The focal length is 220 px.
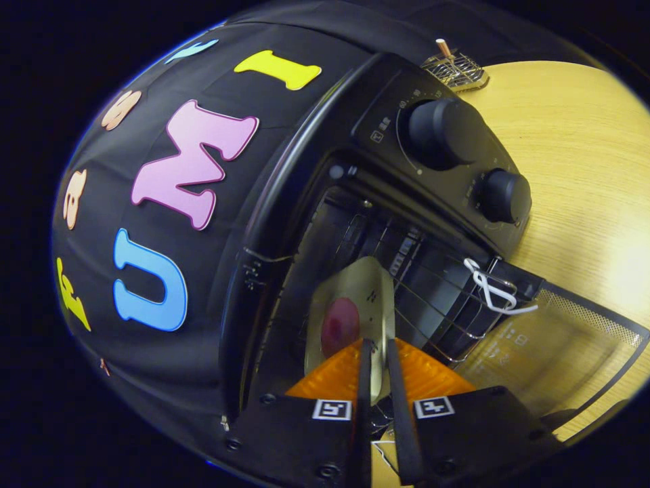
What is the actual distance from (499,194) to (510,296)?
7.6 cm

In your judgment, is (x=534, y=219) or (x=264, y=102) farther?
(x=264, y=102)

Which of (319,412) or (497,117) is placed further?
(497,117)

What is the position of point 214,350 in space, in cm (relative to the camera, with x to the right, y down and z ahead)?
(-38.4, 37.6, 57.5)

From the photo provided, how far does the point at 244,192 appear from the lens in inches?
21.53

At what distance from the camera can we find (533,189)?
0.467 feet

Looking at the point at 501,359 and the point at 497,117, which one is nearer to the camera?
the point at 501,359

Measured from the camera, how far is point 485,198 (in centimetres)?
9.9

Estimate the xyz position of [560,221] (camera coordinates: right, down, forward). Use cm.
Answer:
(20.3, -2.8, 11.0)

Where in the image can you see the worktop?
(598, 190)

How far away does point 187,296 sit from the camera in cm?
54.3

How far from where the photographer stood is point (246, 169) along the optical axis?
1.759 feet

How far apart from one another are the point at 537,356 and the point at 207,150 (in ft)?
2.475

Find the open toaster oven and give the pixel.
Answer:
[367,224]

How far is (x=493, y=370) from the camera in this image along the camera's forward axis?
123 mm

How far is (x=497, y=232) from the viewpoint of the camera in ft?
0.380

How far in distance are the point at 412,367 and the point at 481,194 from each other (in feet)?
0.378

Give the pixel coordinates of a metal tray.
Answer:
(357, 299)

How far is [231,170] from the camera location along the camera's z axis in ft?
1.725

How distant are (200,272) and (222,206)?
8.28 inches
